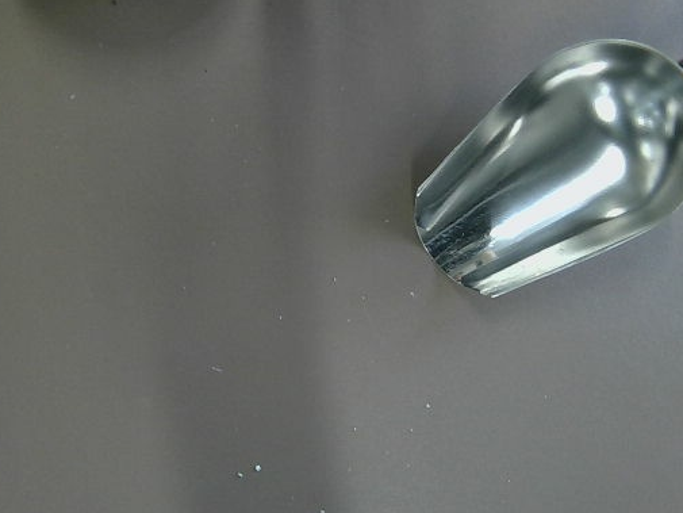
Checking: how far is the metal scoop at (x=566, y=167) from my camera right now (m)? No need to be exact.
=> About 0.32 metres.
depth of the point at (x=107, y=215)
Measure in m. No need to be exact.
=> Close to 0.36 metres.
I need to know: is the point at (x=549, y=180) over 0.4 metres from the camera? Answer yes or no.
=> No
Please tell me the depth of the point at (x=50, y=25) as seen from the camera. Measure in m. No need to be exact.
=> About 0.36 metres from the camera.
Next, the distance between the metal scoop at (x=566, y=167) and the point at (x=549, y=180). Measure in m. No need to be exact.
=> They're about 0.01 metres apart.
Looking at this photo, what's the depth of the point at (x=552, y=184) (m)? No need to be exact.
=> That's 0.32 metres.
Estimate how far from the lens the point at (x=557, y=314) is. Measure in m. No need to be exact.
=> It's roughly 0.34 metres from the lens.
